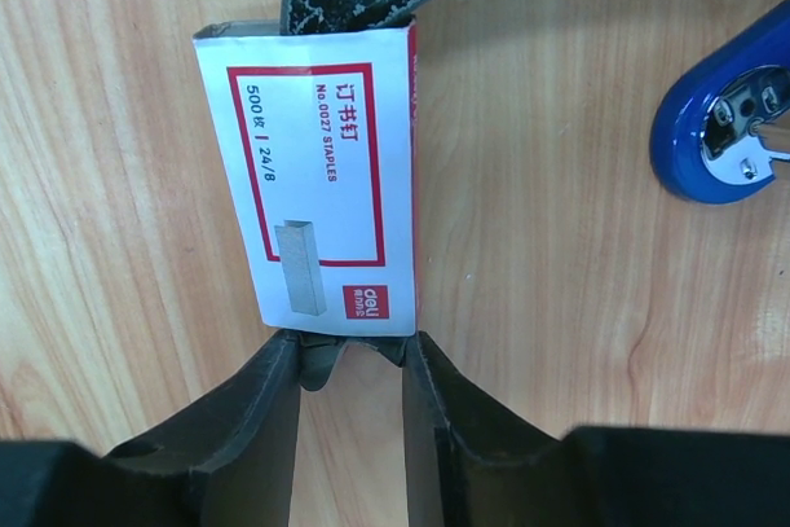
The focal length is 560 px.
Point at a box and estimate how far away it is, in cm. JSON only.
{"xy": [313, 99], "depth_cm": 9.9}
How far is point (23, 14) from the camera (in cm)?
11.6
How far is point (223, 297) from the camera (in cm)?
14.5
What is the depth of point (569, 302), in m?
0.16
